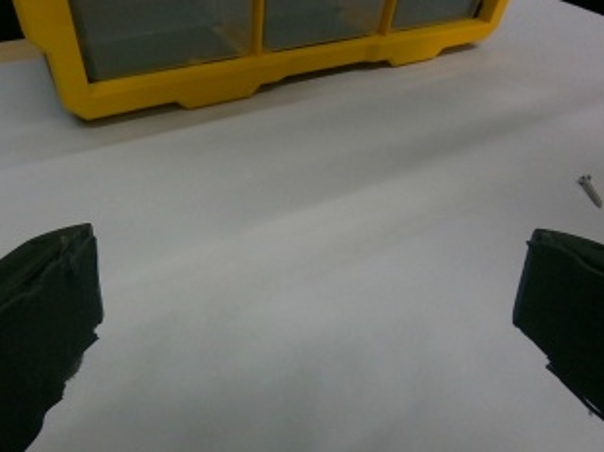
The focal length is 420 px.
Prompt: From where this photo was taken, how far away is the single loose screw located at (591, 191)? In metres, please.
Response: Roughly 0.274 m

Prompt: Q: distance between the single loose screw located at (591, 191) and pixel (183, 144)? In metres, please.
Response: Roughly 0.255 m

Prompt: I'm wondering how far pixel (513, 193) is from pixel (234, 70). In metres, please.
Response: Roughly 0.197 m

Prompt: Quick one: depth of pixel (350, 109)? In metres, please.
Response: Roughly 0.316 m

